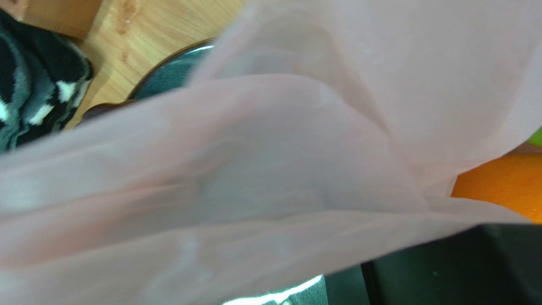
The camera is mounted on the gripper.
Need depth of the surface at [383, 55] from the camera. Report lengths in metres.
0.161 metres
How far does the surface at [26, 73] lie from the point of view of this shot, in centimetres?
19.0 centimetres
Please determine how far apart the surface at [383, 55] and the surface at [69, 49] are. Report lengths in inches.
8.7 inches
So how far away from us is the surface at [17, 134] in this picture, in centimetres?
21.1 centimetres
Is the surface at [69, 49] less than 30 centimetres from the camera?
yes
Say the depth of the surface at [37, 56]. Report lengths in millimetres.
200 millimetres
